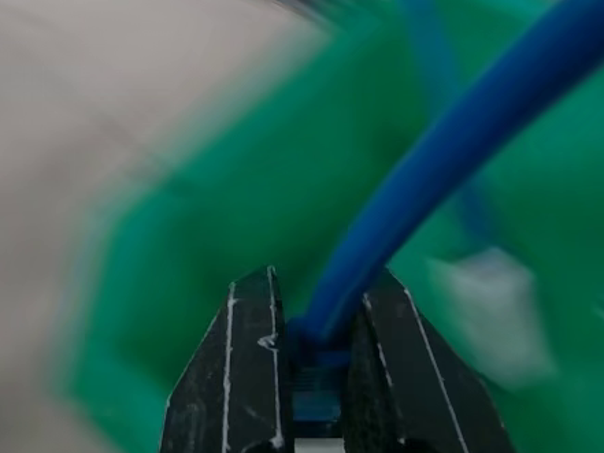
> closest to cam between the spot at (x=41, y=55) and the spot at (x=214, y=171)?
spot at (x=214, y=171)
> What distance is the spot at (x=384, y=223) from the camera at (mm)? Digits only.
62
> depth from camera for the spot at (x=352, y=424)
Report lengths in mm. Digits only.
74
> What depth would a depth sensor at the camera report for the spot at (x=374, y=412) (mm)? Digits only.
66
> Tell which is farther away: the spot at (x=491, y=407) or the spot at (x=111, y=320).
spot at (x=111, y=320)
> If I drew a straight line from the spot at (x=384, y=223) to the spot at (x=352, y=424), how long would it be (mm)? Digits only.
30
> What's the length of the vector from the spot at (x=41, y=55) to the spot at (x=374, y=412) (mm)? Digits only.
283
